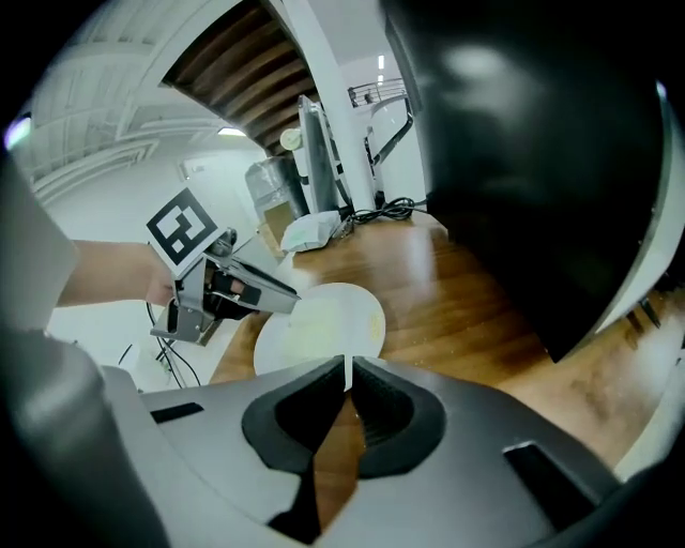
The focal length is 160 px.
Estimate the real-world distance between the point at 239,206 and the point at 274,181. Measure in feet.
10.6 feet.
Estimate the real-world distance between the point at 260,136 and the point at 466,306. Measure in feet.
16.6 feet.
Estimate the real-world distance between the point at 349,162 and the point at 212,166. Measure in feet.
17.7 feet.
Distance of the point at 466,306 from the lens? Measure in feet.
0.6 feet.
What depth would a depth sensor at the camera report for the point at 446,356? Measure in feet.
0.4 feet.
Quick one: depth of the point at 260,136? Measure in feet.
9.9 feet.
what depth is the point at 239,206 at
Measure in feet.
15.5 feet.
